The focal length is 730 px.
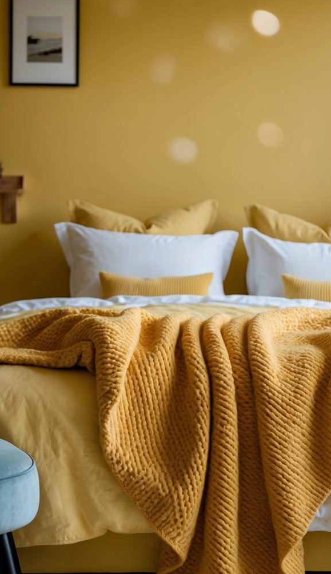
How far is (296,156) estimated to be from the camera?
3.86 m

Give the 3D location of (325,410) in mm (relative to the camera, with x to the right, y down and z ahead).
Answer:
(344, 266, 1570)

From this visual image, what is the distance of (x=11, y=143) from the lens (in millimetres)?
3807

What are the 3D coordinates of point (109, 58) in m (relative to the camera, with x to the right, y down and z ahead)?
(-0.29, -1.18, 3.82)

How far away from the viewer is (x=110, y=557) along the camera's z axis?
163cm

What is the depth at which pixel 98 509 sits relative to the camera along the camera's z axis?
1548 mm

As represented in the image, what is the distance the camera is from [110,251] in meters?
3.33

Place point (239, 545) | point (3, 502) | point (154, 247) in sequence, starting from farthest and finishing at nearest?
point (154, 247) > point (239, 545) > point (3, 502)

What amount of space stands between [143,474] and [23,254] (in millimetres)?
2462

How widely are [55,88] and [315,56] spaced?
136 centimetres

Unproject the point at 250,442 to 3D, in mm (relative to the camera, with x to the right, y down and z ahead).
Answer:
(187, 340, 1595)

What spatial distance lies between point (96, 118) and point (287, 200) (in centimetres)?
108

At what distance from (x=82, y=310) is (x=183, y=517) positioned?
0.73 metres

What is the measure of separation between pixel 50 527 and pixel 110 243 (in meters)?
1.95

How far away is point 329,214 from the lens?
387cm

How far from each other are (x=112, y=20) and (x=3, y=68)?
0.61 metres

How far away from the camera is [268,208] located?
370cm

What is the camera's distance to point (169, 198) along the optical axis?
3851 millimetres

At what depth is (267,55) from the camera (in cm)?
384

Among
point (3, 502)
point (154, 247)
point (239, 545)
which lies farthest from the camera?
point (154, 247)

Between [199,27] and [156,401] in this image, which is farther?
[199,27]

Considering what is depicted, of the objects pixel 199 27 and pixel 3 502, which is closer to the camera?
pixel 3 502
